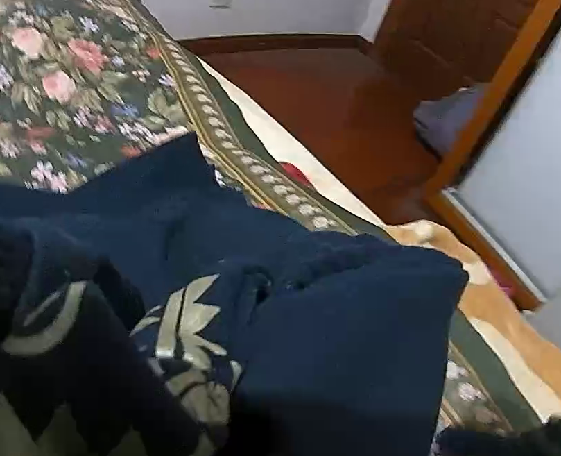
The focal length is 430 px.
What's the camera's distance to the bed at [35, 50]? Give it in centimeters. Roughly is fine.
36 centimeters
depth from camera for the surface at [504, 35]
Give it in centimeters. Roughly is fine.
141 centimeters
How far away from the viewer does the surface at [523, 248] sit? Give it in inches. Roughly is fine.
40 inches
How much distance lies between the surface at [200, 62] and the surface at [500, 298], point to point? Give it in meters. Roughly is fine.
0.43 meters
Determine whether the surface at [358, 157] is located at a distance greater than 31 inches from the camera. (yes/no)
yes
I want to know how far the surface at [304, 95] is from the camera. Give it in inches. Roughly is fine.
60 inches
